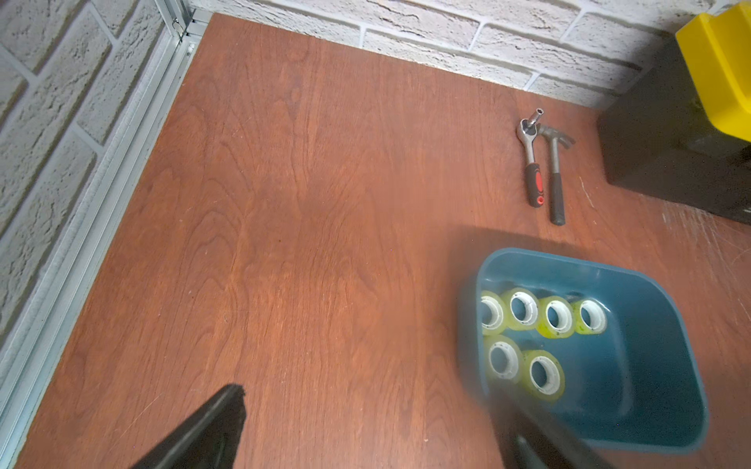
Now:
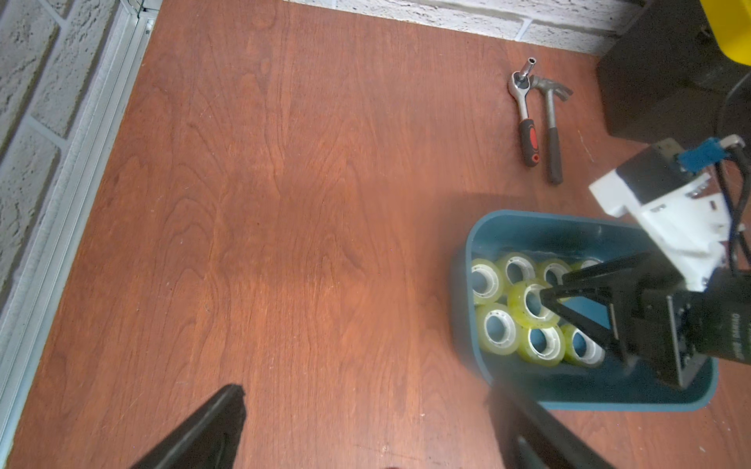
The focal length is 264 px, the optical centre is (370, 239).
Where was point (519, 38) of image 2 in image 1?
[527, 88]
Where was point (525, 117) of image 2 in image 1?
[531, 161]
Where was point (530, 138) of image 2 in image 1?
[536, 181]
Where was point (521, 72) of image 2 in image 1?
[529, 120]
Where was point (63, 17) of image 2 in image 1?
[116, 36]
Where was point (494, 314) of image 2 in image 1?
[498, 346]
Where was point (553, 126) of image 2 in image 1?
[557, 171]
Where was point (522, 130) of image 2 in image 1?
[528, 173]
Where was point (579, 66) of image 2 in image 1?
[581, 118]
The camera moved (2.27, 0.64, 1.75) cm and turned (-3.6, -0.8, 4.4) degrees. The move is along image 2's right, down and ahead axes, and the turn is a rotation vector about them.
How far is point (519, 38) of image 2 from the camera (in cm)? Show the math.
In image 1: (527, 88)
Lens distortion: small, but non-square pixels can throw off triangulation
Depth by eye: about 45.7 cm
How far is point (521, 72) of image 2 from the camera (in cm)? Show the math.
In image 1: (529, 120)
Lens distortion: small, but non-square pixels can throw off triangulation
Depth by eye: about 38.8 cm
